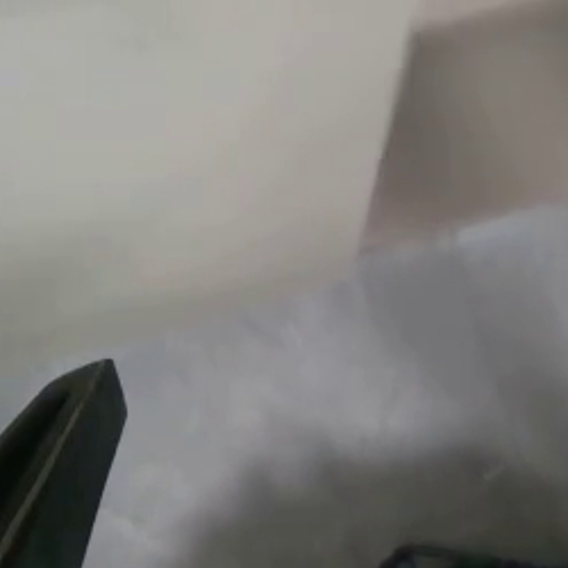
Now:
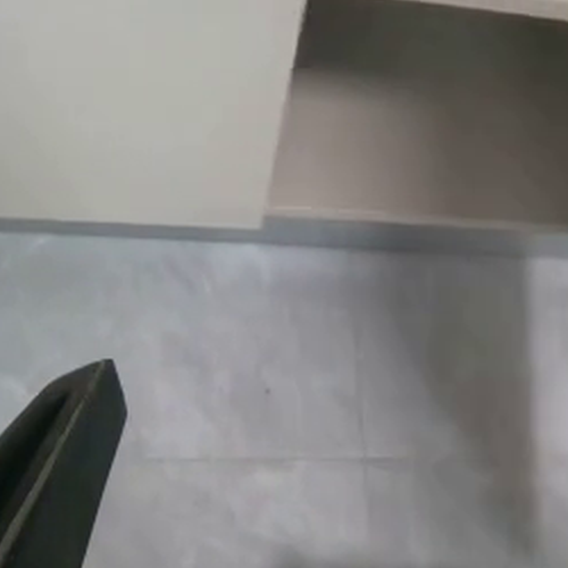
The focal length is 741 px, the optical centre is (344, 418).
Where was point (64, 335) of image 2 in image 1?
[144, 457]
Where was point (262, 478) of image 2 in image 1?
hidden
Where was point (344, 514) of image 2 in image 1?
out of view
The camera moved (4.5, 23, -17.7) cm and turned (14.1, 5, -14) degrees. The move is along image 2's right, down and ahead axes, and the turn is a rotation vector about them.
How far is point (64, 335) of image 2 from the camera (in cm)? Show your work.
Match in image 1: (144, 457)
Lens distortion: small
Corrected for the turn = (144, 457) rotated by (-14.1, -5, 14) degrees = (37, 586)
Shift in y = 586 - 335 = 251 px
Pixels from centre = 586 - 418 = 168 px
Depth = (focal length * move down - pixels from centre * move ahead) / shift = (741 * 23 - 168 * (-17.7)) / 251 = (17043 - (-2973.6)) / 251 = 20016.6 / 251 = 79.7 cm
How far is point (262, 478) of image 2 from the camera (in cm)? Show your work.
Match in image 1: hidden, so can't triangulate
Depth by eye: about 79.1 cm
